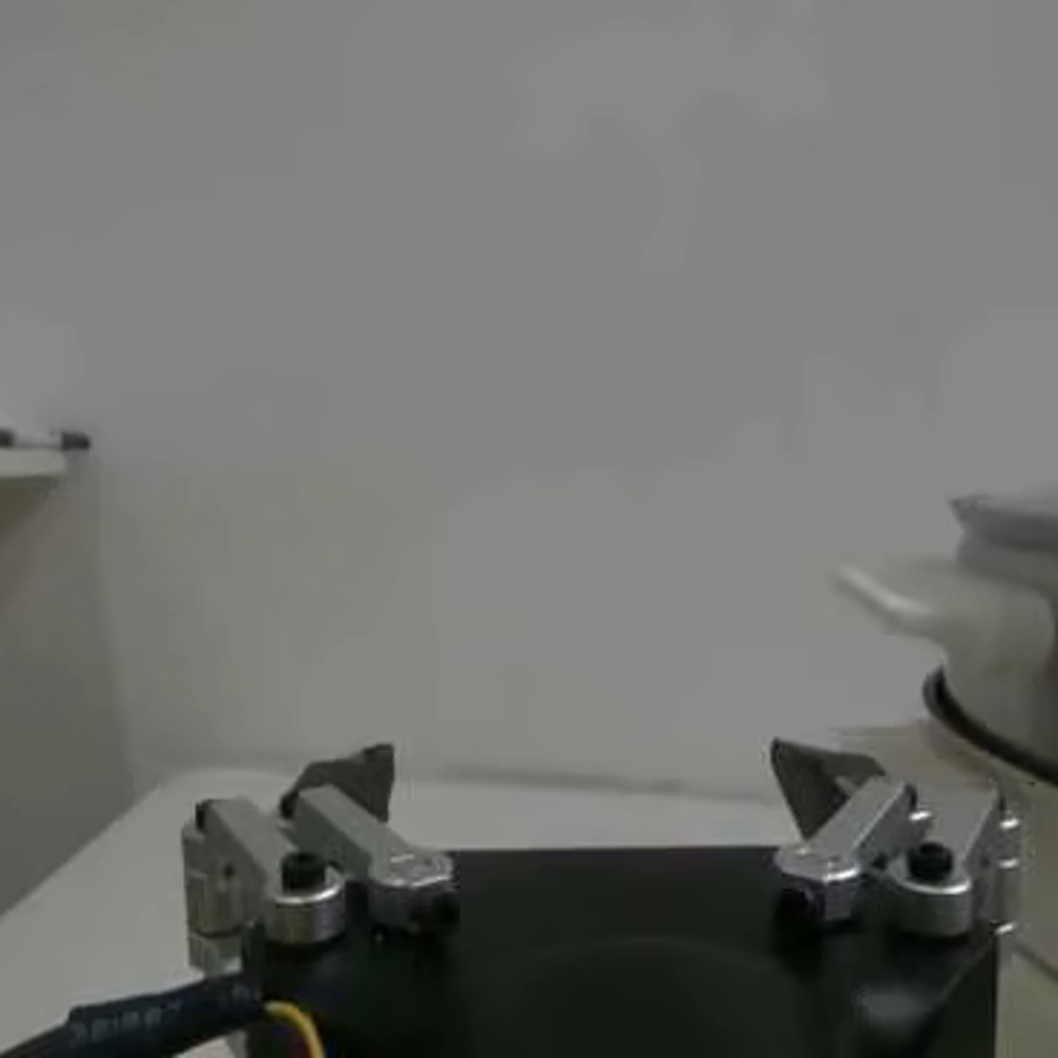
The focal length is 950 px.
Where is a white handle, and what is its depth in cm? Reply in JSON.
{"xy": [984, 619], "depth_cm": 27.1}
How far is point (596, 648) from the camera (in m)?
0.640
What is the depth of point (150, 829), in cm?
54.1
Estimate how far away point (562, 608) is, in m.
0.639
